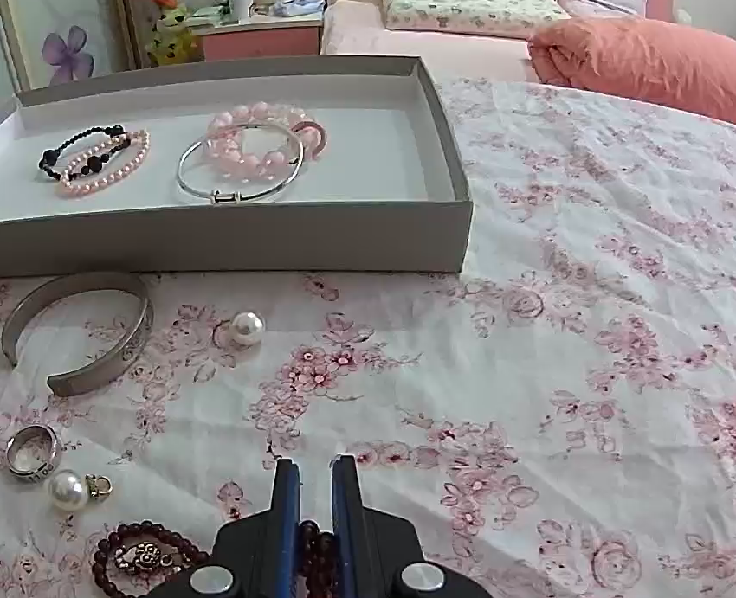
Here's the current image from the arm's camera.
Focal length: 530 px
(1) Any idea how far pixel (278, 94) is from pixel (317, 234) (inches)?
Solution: I get 7.6 in.
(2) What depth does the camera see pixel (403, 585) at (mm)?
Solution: Maybe 73 mm.
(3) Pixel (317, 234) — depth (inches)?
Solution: Its depth is about 8.0 in.
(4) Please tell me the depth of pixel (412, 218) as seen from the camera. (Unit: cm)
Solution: It's about 19.8 cm away.
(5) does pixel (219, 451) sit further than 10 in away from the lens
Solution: no
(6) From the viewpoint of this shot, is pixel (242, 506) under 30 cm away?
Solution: yes
